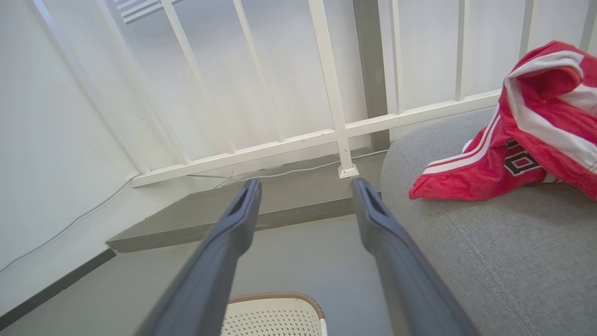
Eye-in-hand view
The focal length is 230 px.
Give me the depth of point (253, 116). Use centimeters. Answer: 104.6cm
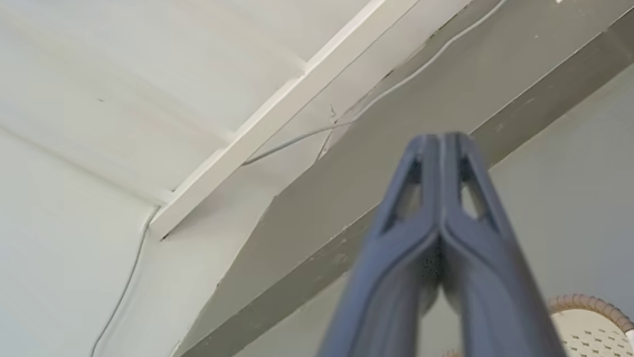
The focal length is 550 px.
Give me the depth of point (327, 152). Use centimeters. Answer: 113.6cm
